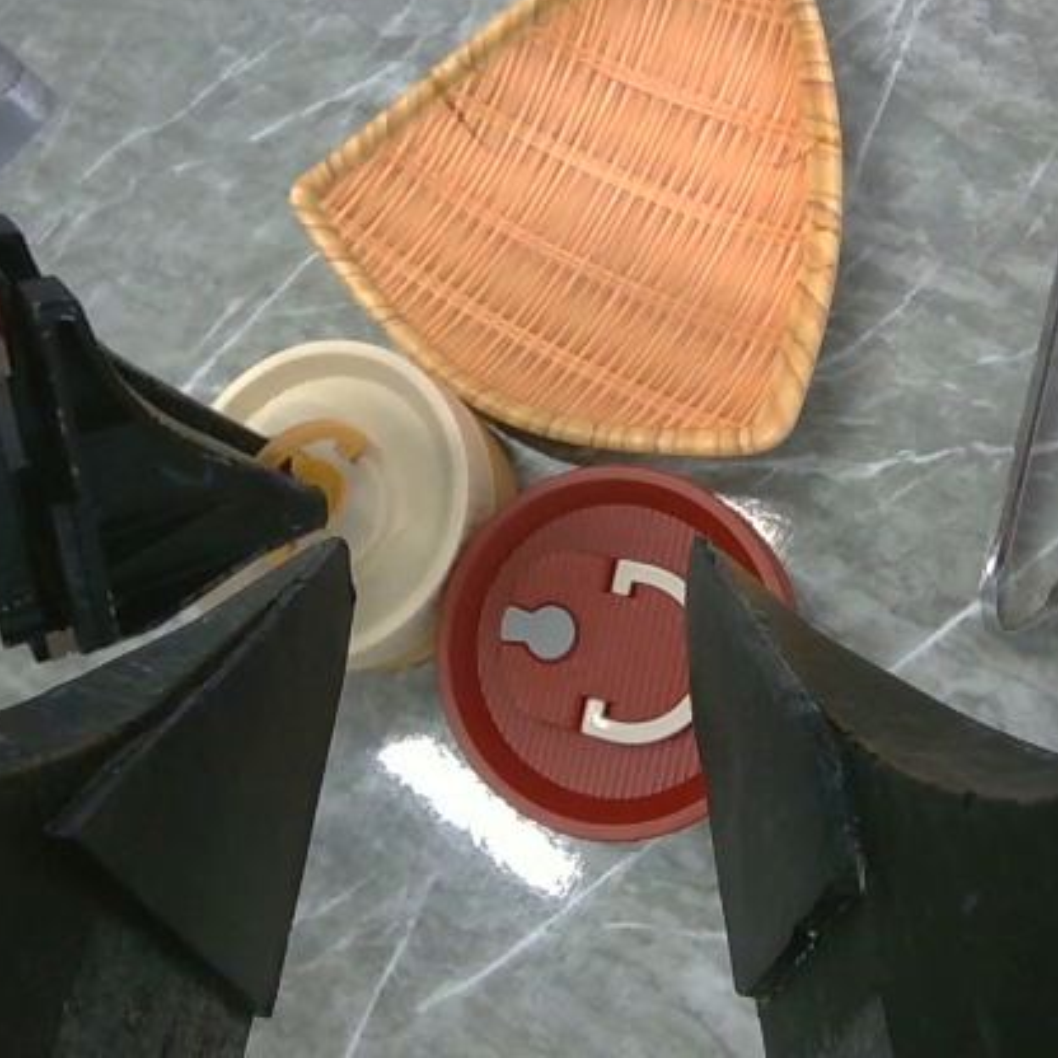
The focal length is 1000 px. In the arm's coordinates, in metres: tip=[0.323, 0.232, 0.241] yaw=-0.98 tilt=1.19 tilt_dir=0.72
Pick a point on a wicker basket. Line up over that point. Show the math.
Wicker basket: pixel (606, 219)
Where the gripper would land: (737, 670)
Error right in the picture ≈ -0.042 m
Error up in the picture ≈ 0.181 m
Picture right, in the arm's axes = (cos(yaw), sin(yaw)) = (cos(-0.98), sin(-0.98)) = (0.557, -0.830)
Picture up, in the arm's axes = (-sin(yaw), cos(yaw)) = (0.830, 0.557)
Move = error right × picture right + error up × picture up = -0.042 × (0.557, -0.830) + 0.181 × (0.830, 0.557) = (0.127, 0.136) m
Goal = tip + move = (0.323, 0.232) + (0.127, 0.136) = (0.450, 0.368) m
Distance to move = √(0.127² + 0.136²) = 0.186 m
Lined up already (within 0.02 m)? 0.186 ≥ 0.02, so no
